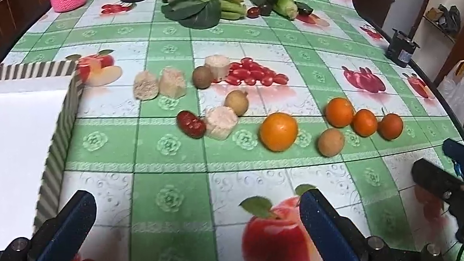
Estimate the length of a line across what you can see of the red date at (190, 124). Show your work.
Physical size ~ 2.8 cm
Opposite edges: (176, 116), (204, 133)
Apparent size = sqrt((204 - 176)**2 + (133 - 116)**2) = 33 px
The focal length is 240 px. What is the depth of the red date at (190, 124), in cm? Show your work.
Distance from the camera = focal length * physical size / apparent size = 240 * 2.8 / 33 = 20.4 cm
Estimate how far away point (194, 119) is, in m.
0.21
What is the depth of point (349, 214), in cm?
16.6
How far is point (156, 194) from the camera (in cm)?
17.4
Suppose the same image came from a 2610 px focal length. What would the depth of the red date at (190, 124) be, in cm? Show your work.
Distance from the camera = focal length * physical size / apparent size = 2610 * 2.8 / 33 = 221.5 cm
